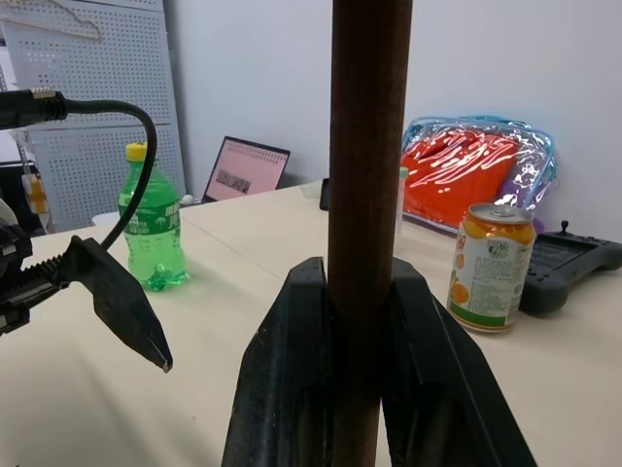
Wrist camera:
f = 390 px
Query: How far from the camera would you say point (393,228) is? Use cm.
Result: 7.1cm.
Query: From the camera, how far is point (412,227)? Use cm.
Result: 65.3cm.
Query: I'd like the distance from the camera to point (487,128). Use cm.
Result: 61.9cm.
